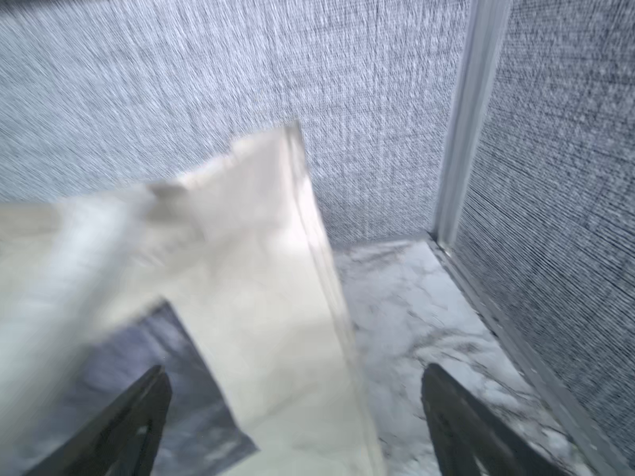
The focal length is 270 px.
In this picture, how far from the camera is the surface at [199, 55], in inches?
14.7 in.
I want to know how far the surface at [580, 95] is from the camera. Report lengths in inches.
12.2 in.
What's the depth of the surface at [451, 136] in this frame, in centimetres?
48.4 cm.
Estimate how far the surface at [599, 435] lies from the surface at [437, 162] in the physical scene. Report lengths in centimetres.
38.6 cm.
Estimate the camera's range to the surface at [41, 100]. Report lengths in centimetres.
37.4 cm.
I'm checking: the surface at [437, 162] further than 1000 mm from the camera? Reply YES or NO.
NO.
